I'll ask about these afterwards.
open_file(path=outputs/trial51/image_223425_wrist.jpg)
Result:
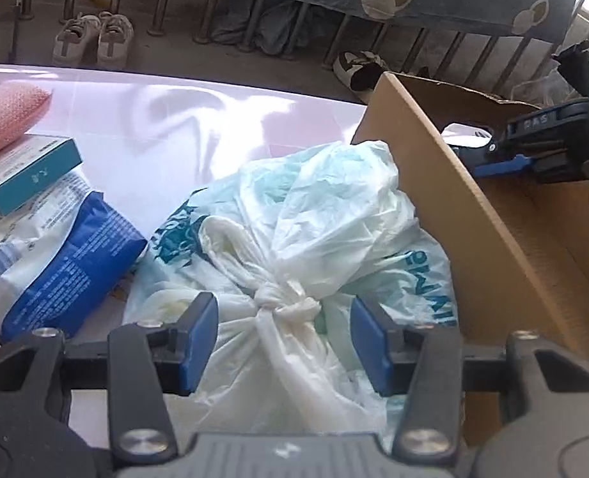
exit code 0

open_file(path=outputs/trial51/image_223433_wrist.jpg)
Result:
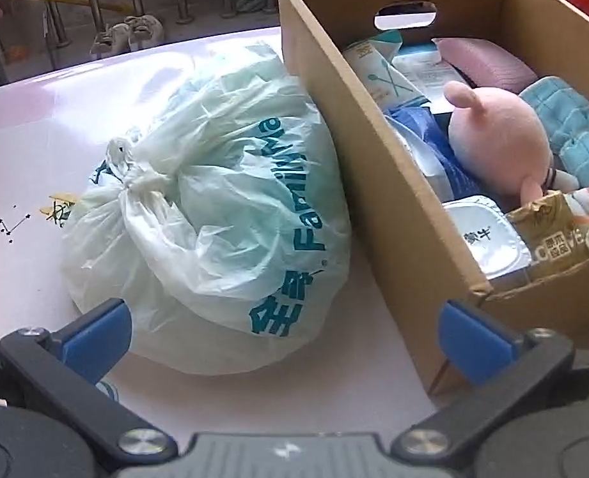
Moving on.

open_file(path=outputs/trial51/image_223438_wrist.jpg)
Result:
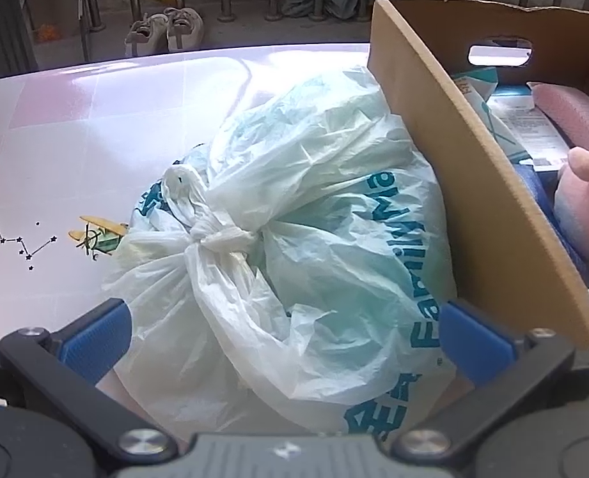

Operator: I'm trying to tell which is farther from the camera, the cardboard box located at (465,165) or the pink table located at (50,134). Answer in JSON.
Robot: {"answer": "pink table"}
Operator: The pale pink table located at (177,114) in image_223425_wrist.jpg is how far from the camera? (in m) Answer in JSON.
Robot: {"answer_m": 0.472}
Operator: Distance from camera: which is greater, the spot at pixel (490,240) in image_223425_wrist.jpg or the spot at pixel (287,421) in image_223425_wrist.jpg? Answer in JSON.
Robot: {"answer": "spot at pixel (490,240) in image_223425_wrist.jpg"}
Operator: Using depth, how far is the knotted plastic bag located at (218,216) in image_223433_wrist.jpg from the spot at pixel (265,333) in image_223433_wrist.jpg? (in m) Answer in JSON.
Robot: {"answer_m": 0.078}
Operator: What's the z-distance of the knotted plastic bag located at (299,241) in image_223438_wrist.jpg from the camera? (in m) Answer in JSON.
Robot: {"answer_m": 0.244}
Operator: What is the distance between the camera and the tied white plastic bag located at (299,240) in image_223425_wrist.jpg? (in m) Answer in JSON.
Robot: {"answer_m": 0.277}
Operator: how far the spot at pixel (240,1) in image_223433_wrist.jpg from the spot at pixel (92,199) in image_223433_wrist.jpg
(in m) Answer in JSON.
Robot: {"answer_m": 1.380}
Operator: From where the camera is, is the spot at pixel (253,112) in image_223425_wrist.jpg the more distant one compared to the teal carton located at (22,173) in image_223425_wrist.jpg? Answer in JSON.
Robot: {"answer": true}
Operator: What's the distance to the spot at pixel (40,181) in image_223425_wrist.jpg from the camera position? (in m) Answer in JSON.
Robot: {"answer_m": 0.283}
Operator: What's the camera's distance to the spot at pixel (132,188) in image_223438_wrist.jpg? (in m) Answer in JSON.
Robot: {"answer_m": 0.387}
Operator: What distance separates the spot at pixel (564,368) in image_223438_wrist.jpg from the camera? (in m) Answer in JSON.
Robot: {"answer_m": 0.082}
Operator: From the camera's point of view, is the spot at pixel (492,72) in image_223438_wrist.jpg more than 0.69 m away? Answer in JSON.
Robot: {"answer": false}
